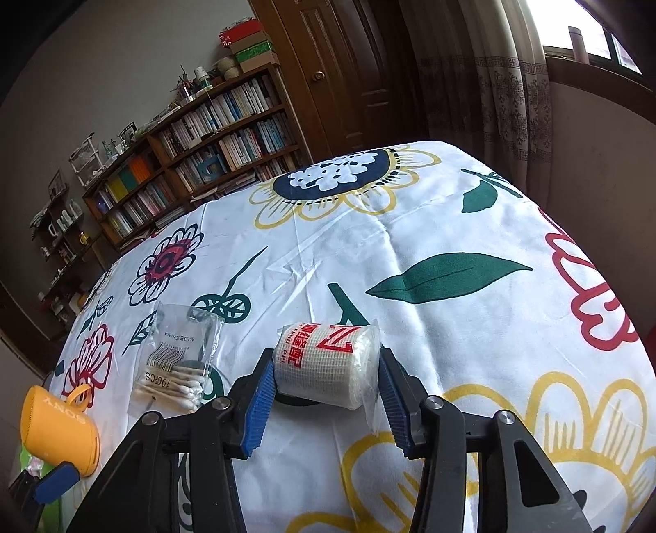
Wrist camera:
Query: Which is further into the scene, the surface at (x=210, y=298) or the surface at (x=420, y=347)?
Result: the surface at (x=210, y=298)
Query: What's the distance between the surface at (x=352, y=89) and the surface at (x=268, y=130) (cm)? A rough figure will do.
Result: 58 centimeters
Query: Of the surface at (x=352, y=89) and the surface at (x=221, y=342), which one is farther from the camera?
Result: the surface at (x=352, y=89)
